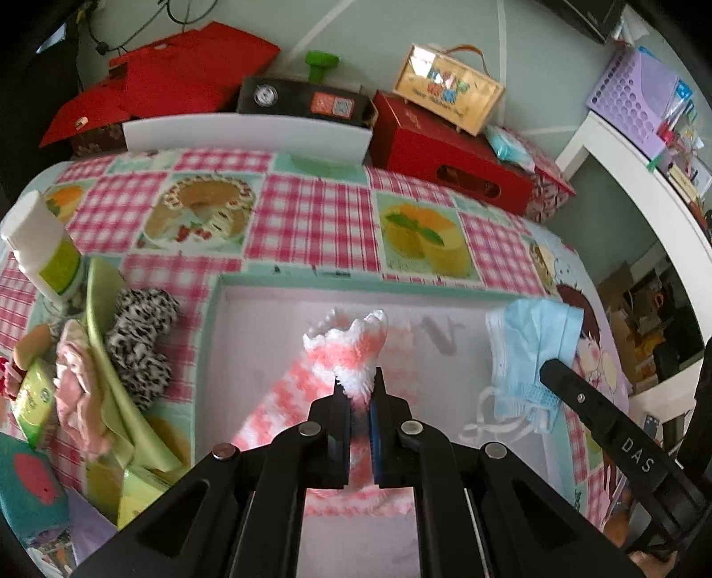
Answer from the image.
(1) Need depth of pixel (316,198) from the camera. (in meters) Just the number.
Solution: 0.274
(2) Okay, pixel (323,153) versus pixel (555,146): which one's closer to the camera?
Solution: pixel (323,153)
(3) Depth order question: does pixel (350,270) come after pixel (348,533) going away from the camera? (Y/N)
Solution: Y
(4) Looking at this photo, what's the depth of pixel (299,214), in meters? Just the number.
Solution: 0.257
